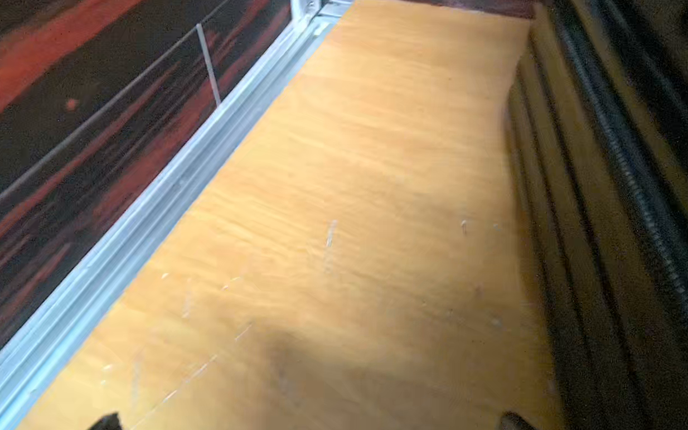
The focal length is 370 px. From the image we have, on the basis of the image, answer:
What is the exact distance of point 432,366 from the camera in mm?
191

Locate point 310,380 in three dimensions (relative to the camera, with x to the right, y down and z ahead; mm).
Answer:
(-17, 75, 182)

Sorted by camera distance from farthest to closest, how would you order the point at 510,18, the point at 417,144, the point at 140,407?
the point at 510,18
the point at 417,144
the point at 140,407

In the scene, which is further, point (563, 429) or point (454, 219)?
point (454, 219)

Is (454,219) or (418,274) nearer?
(418,274)

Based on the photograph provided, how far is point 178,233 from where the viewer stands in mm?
230

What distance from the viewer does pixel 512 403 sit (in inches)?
7.23

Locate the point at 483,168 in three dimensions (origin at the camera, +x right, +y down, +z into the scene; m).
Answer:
(0.092, -0.029, 0.271)

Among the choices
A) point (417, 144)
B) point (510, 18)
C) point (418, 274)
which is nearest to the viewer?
point (418, 274)

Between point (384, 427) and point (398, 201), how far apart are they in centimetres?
12.6

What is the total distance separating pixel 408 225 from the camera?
0.787 ft

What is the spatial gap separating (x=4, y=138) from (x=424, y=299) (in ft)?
0.79

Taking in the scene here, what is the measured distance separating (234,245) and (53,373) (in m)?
0.12

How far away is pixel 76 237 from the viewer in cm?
23.5

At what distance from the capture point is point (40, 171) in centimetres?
20.1

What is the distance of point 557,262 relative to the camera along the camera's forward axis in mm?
199

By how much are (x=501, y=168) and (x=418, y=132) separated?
61 millimetres

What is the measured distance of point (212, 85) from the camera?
328 millimetres

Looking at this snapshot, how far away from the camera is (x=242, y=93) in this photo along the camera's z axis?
359 millimetres

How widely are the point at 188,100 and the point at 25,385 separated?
0.727ft

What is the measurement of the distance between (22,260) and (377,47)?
13.04 inches

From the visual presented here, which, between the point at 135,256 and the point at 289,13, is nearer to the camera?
the point at 135,256

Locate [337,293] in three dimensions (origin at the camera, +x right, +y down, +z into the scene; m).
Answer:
(-0.005, 0.041, 0.210)
